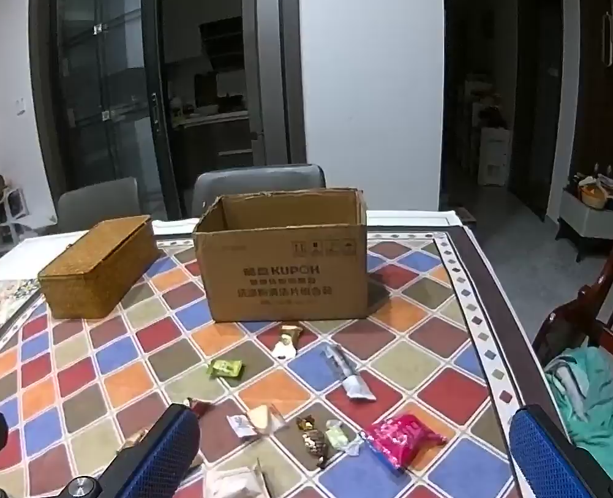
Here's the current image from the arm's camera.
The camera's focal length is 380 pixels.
How much distance lies between the grey stick sachet seen at [349, 372] and the green candy seen at [225, 369], point to point, in millimeters?

156 mm

How much distance lies between the white packet seen at [233, 488] and the open cardboard box seen at [288, 264], point to point, in millimeters?

289 mm

How much distance lies between the closed woven basket seen at [101, 264] and the pink packet seen at [402, 439], point to point, in millimeters?

559 mm

How much distance lies between the surface at [241, 103] and the surface at [81, 381], point to point, in millimeters?

3697 mm

How much distance lies between the surface at [588, 133] and the surface at [380, 154], point to point, in millimeters?

1638 mm

